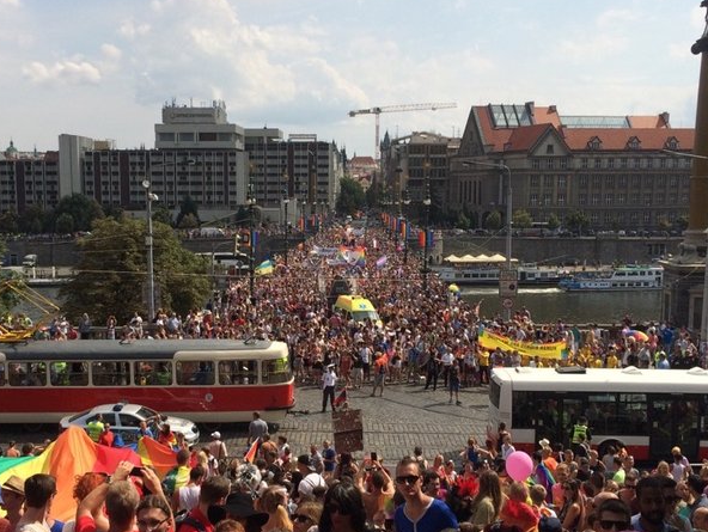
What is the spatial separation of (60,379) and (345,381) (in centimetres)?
855

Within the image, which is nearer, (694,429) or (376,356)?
(694,429)

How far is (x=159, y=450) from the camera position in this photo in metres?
12.6

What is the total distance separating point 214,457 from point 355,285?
48936 mm

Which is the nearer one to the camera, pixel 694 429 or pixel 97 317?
pixel 694 429

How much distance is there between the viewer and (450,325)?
32627 mm

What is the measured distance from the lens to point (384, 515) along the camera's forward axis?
8.32 m

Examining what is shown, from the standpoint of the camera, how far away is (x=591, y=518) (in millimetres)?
7835

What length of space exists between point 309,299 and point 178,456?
3406 cm

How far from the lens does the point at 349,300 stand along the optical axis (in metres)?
40.1

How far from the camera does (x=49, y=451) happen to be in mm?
11116

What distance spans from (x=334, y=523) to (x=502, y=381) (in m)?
13.5

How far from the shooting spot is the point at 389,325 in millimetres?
36382

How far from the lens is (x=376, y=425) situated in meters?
23.3

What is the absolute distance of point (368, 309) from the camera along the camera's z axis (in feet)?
128

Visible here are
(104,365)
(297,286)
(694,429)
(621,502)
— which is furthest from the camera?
(297,286)

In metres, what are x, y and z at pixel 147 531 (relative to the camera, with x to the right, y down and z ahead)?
(-1.18, 1.52, 5.17)

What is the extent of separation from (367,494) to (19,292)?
22.7 metres

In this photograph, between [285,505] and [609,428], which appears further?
[609,428]

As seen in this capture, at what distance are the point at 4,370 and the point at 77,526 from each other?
18231mm

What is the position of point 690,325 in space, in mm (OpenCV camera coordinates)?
(12566, 2276, 35428)

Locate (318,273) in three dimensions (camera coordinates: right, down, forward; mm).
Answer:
(-2882, 611, 74895)

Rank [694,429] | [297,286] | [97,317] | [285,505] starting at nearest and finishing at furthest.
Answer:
[285,505] < [694,429] < [97,317] < [297,286]
